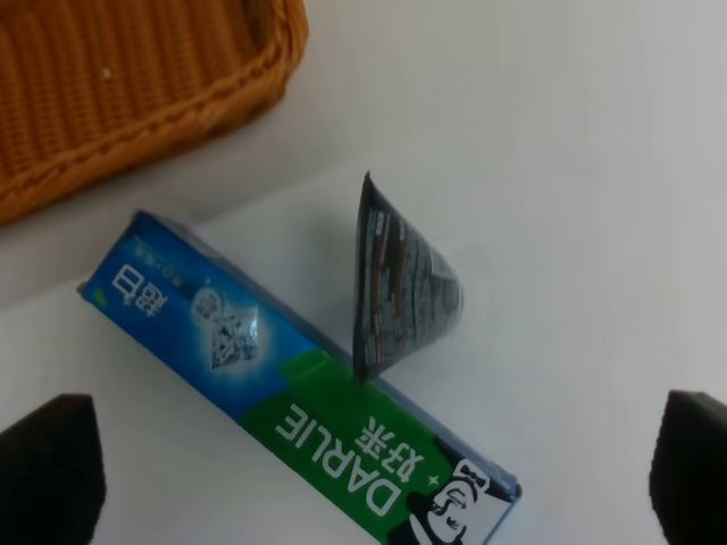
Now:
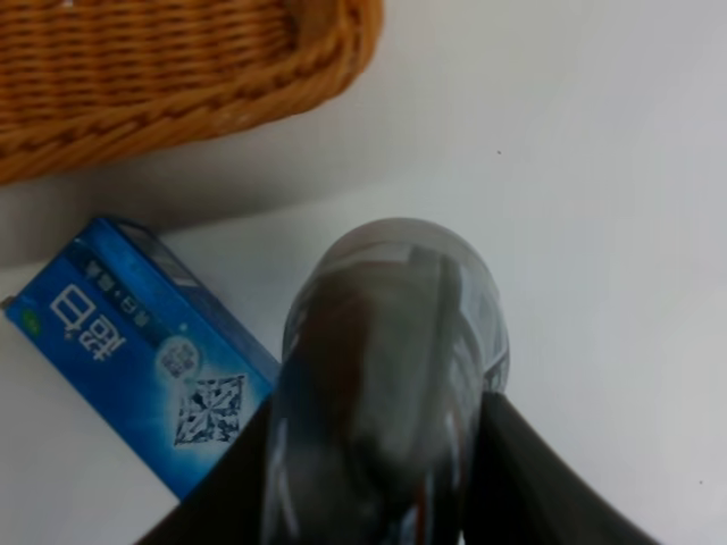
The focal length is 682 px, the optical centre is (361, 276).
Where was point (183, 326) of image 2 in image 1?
[207, 280]
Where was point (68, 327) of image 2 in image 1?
[126, 296]
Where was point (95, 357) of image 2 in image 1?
[148, 314]
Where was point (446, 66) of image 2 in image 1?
[384, 63]
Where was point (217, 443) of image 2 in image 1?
[243, 361]
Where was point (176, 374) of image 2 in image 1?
[207, 316]
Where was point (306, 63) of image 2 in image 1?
[257, 65]
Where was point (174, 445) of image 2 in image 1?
[212, 369]
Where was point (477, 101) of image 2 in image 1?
[411, 85]
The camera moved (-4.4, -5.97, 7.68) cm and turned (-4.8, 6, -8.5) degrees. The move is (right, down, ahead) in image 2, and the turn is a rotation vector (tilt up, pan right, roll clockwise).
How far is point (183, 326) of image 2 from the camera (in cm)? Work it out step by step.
Match in image 1: (207, 280)
Lens distortion: small
Without the rotation = (207, 280) rotated by (4.8, -6, 8.5) degrees = (135, 193)
Parallax in y = 193 - 326 = -133 px
Pixels from centre = 193 - 276 = -83 px
Depth = (focal length * move down - pixels from centre * move ahead) / parallax = (682 * (-5.97) - (-83) * 7.68) / (-133) = (-4071.54 - (-637.44)) / (-133) = -3434.1 / (-133) = 25.8 cm
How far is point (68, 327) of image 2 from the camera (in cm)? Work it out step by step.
Match in image 1: (126, 296)
Lens distortion: small
Without the rotation = (126, 296) rotated by (4.8, -6, 8.5) degrees = (46, 197)
Parallax in y = 197 - 327 = -130 px
Pixels from centre = 197 - 276 = -79 px
Depth = (focal length * move down - pixels from centre * move ahead) / parallax = (682 * (-5.97) - (-79) * 7.68) / (-130) = (-4071.54 - (-606.72)) / (-130) = -3464.82 / (-130) = 26.7 cm
